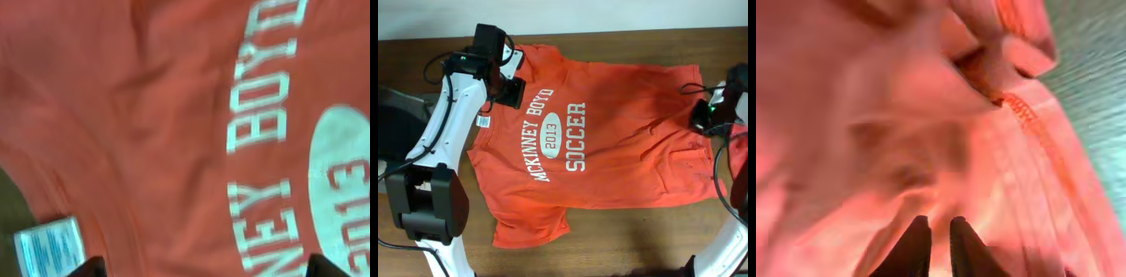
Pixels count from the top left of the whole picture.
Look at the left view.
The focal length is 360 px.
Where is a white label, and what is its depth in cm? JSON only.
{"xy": [49, 252], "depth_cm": 23.0}
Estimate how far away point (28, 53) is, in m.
0.223
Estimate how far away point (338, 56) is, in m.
0.231
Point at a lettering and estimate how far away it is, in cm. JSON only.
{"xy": [284, 84], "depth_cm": 23.0}
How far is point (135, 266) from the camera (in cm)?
23.5
